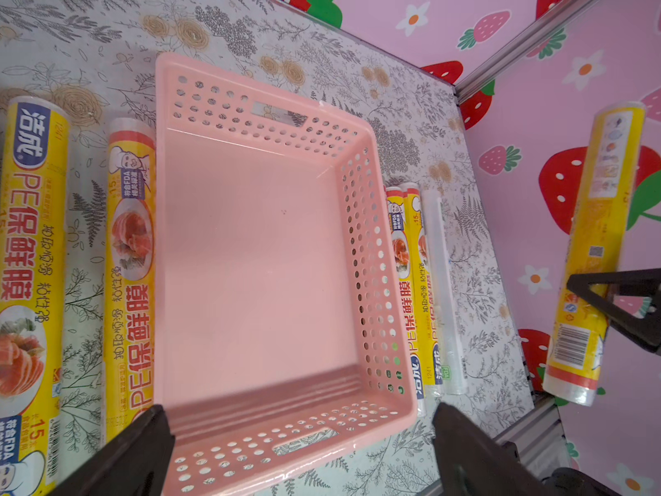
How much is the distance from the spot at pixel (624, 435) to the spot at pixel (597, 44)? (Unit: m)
Looks like 0.677 m.

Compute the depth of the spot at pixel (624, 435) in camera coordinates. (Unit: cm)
Approximately 54.4 cm.

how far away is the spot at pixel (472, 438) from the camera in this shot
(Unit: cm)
The spot at pixel (472, 438) sits about 7.6 cm away.

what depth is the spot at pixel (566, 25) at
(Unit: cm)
About 60.7 cm.

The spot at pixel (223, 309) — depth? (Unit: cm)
About 28.4 cm from the camera.

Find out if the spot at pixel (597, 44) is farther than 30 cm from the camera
Yes.

